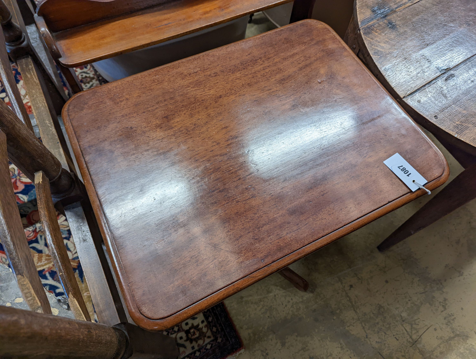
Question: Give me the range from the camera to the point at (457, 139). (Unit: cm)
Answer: roughly 65 centimeters

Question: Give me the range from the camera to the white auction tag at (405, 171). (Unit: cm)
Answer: roughly 62 centimeters

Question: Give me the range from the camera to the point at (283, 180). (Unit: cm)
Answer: roughly 62 centimeters

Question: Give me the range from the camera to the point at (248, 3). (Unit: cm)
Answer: roughly 78 centimeters

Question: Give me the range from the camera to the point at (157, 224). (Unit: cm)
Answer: roughly 58 centimeters

